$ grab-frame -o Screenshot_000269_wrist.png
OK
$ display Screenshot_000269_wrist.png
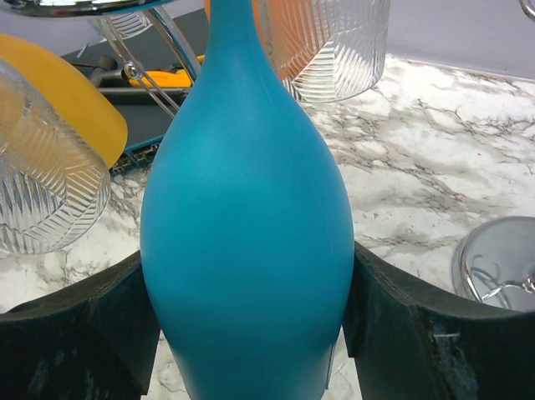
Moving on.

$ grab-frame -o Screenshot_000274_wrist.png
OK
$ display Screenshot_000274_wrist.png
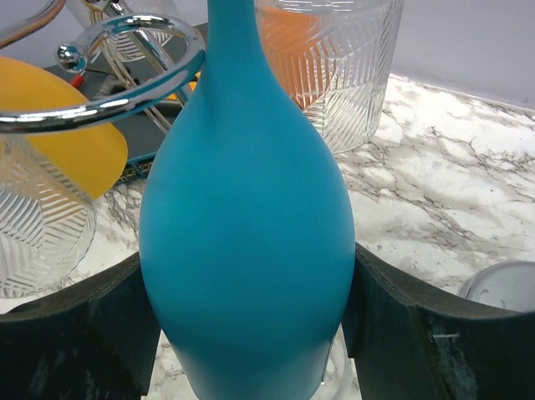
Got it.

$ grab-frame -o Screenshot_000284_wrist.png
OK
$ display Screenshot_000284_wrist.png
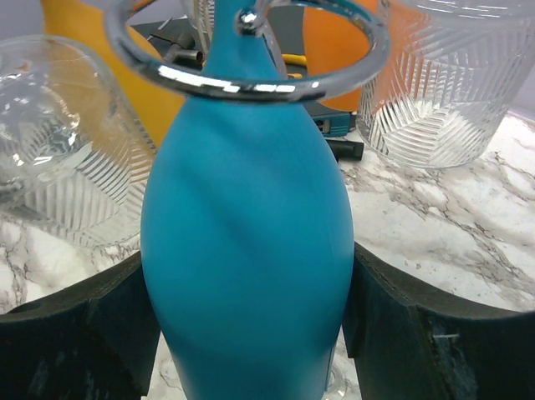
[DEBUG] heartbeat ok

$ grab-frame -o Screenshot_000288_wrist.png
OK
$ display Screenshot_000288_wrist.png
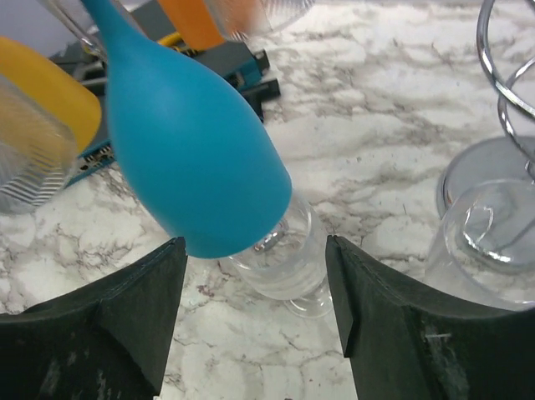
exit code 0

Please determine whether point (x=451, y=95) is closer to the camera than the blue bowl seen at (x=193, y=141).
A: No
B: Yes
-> A: No
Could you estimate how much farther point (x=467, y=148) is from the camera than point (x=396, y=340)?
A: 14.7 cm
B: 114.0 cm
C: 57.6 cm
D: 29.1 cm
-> D: 29.1 cm
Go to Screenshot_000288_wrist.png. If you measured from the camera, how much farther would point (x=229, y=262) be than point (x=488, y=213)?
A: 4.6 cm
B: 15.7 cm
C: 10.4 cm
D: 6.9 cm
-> D: 6.9 cm
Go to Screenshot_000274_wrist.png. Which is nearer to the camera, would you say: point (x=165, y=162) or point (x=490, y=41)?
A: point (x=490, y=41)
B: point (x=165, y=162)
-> B: point (x=165, y=162)
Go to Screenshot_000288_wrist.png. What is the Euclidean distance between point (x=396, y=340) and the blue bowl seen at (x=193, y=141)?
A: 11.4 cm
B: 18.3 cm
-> A: 11.4 cm
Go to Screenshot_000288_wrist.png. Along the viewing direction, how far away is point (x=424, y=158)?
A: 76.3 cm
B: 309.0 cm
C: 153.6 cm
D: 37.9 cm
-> D: 37.9 cm
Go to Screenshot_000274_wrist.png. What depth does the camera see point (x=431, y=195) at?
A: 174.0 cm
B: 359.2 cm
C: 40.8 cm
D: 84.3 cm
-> C: 40.8 cm
